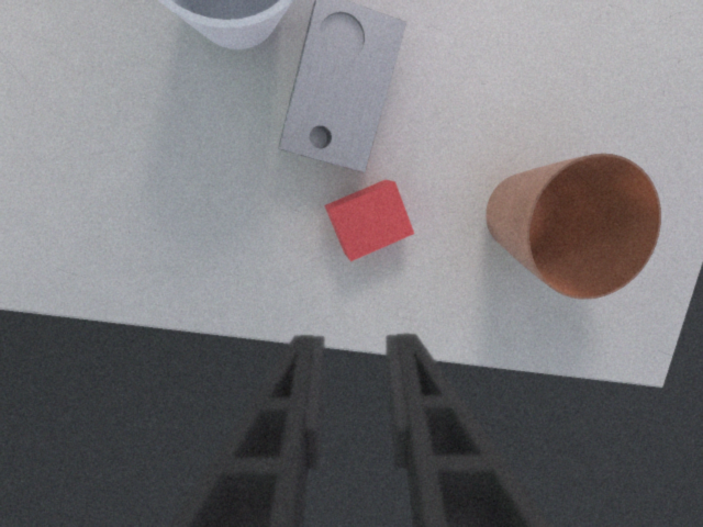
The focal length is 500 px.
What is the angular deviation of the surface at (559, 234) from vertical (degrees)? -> around 11 deg
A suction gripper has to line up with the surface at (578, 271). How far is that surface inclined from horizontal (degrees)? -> around 81 deg
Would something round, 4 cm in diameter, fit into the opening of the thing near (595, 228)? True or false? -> true
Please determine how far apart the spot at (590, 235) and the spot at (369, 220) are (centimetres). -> around 14 cm
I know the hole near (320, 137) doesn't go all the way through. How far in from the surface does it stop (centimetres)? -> around 2 cm
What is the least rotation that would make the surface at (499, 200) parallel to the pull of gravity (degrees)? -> around 10 deg
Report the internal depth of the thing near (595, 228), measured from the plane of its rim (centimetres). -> around 8 cm
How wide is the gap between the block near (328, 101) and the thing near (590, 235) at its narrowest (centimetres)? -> around 9 cm
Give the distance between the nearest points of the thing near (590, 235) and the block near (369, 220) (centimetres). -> around 5 cm
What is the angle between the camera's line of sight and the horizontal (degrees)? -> around 75 deg
